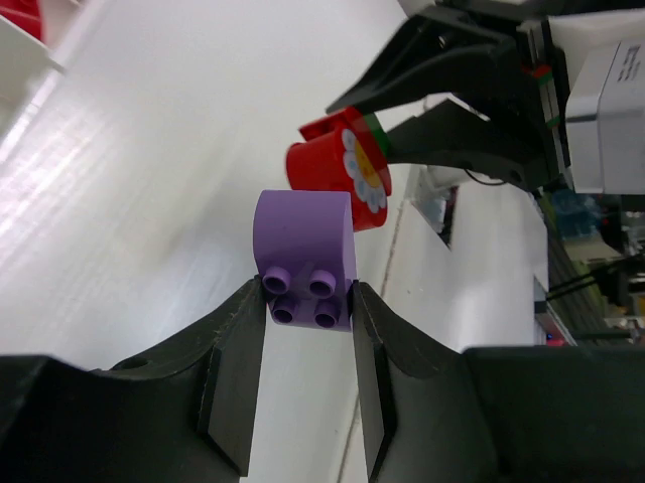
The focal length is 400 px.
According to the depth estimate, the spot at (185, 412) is 2.5 inches from the camera.
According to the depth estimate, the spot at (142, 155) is 10.9 inches from the camera.
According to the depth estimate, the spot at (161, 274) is 10.7 inches from the camera.
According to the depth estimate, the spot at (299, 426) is 13.2 inches from the camera.
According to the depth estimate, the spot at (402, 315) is 18.6 inches from the camera.
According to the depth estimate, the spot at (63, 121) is 9.6 inches from the camera.
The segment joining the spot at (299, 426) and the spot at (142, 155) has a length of 9.9 inches.
